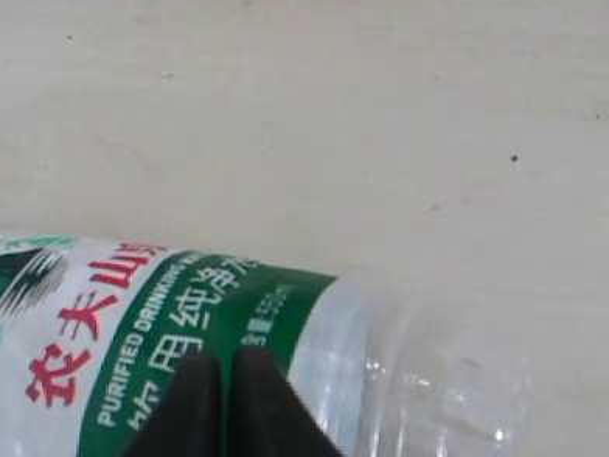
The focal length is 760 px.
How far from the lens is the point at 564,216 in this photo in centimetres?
19.2

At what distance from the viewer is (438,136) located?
20.6 cm

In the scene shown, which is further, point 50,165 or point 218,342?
point 50,165

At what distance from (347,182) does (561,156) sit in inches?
2.10

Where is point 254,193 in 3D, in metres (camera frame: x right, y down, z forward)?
(-0.014, -0.010, 0.215)

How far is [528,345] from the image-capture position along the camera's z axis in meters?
0.186

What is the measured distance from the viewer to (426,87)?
0.689 ft

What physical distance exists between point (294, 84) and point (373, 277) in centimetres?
6.2

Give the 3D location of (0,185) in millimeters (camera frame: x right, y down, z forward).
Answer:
(-97, -14, 238)

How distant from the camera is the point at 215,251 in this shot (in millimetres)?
213

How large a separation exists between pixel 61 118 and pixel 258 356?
0.155 meters

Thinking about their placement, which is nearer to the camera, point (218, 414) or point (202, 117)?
point (218, 414)

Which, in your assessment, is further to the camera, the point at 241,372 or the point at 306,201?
the point at 306,201

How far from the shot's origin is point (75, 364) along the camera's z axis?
0.440ft

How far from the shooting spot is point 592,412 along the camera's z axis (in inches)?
7.06

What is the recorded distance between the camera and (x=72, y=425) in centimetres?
13.0

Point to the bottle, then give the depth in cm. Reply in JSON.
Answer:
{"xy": [33, 373], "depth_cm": 13.6}

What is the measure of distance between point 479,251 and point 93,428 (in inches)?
4.20
